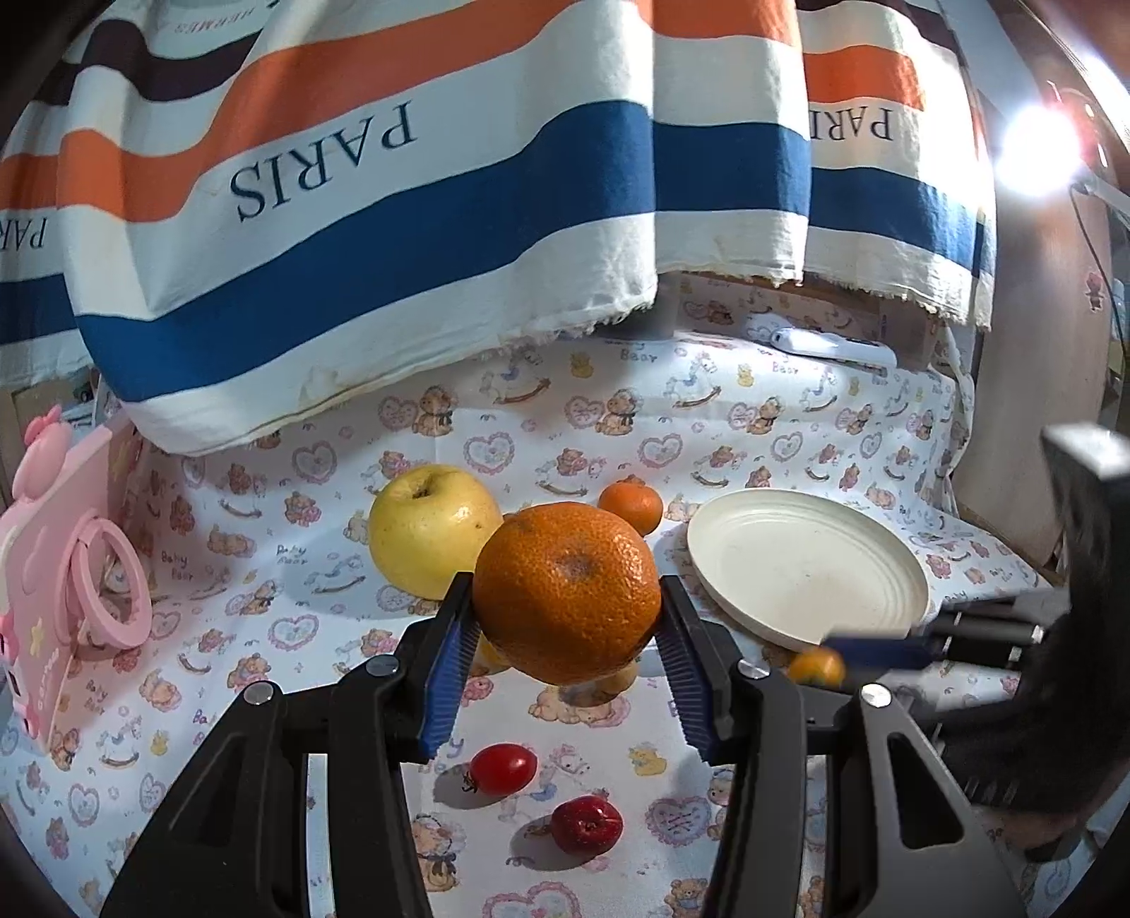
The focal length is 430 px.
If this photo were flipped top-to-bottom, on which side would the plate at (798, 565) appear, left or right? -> right
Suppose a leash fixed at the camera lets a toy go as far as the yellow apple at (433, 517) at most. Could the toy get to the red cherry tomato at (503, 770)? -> yes
